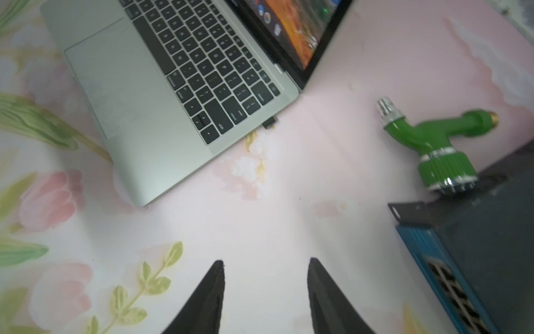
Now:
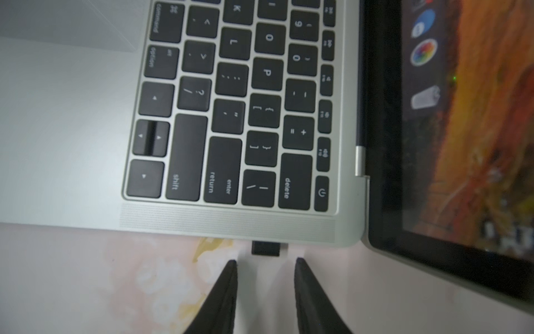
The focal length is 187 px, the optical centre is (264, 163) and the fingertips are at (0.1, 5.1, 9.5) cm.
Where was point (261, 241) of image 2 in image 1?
[265, 121]
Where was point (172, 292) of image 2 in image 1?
[248, 168]
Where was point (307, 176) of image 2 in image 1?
[264, 87]
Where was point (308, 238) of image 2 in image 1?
[280, 106]
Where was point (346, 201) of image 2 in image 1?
[284, 84]
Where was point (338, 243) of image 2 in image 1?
[292, 100]
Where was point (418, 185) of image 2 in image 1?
[296, 58]
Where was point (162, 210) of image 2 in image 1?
[223, 139]
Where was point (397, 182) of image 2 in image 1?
[294, 64]
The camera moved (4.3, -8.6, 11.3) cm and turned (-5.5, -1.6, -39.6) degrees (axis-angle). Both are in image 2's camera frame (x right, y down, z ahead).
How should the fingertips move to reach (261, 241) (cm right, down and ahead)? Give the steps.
Same point in image 1: (265, 121)
Lens distortion: small, but non-square pixels can throw off triangulation
Depth by eye ≈ 9.4 cm
Right of the camera ≈ -0.1 cm
Down from the camera ≈ 3.7 cm
From the fingertips = (right, down, depth) - fingertips = (-0.1, 3.7, 9.4) - (0.1, 5.1, 9.5) = (-0.2, -1.4, -0.1) cm
Between the fingers? maybe
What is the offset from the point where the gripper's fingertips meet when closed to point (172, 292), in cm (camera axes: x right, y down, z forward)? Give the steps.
Same point in image 1: (248, 168)
Lens distortion: small
Without the rotation = (248, 168) rotated by (5.5, 1.6, 39.6) degrees = (259, 142)
Disparity in y = 142 - 292 = -150 px
Pixels from centre = 142 - 163 = -21 px
Depth = (focal length · move down - pixels from centre · move ahead) / disparity = (187 · (-8.6) - (-21) · 11.3) / (-150) = (-1608.2 - (-237.3)) / (-150) = -1370.9 / (-150) = 9.1 cm
Right of the camera ≈ -4.5 cm
Down from the camera ≈ 5.9 cm
From the fingertips = (right, down, depth) - fingertips = (-4.5, 5.9, 9.1) - (0.1, 5.1, 9.5) = (-4.6, 0.8, -0.4) cm
Between the fingers? maybe
